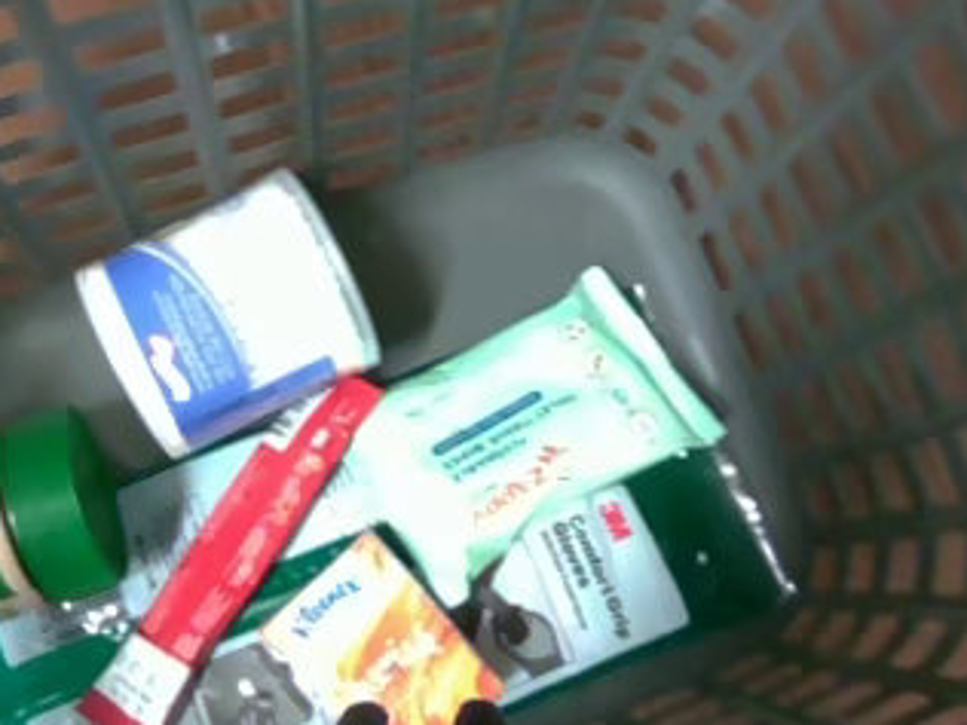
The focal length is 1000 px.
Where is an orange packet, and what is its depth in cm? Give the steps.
Location: (365, 640)
Edges: (322, 711), (439, 608)
Apparent span = √((439 − 322)² + (711 − 608)²) = 156 px
Physical span ≈ 5.4 cm
Depth = focal length × physical span ÷ apparent span = 1000 × 5.4 ÷ 156 = 34.6 cm
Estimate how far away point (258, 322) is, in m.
0.333
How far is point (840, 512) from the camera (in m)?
0.377
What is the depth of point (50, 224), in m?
0.351
